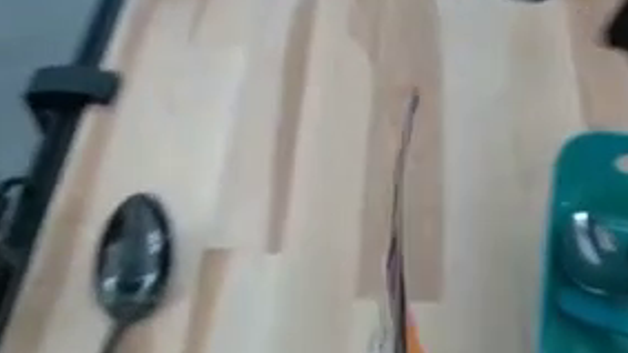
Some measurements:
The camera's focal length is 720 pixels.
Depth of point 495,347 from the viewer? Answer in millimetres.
~359 mm.
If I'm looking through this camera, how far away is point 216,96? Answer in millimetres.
~488 mm.
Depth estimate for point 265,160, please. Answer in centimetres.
~44.9 cm.
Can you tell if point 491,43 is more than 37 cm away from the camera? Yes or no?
Yes.
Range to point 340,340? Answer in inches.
~14.4 in.
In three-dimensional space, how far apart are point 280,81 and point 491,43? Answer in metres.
~0.148 m.
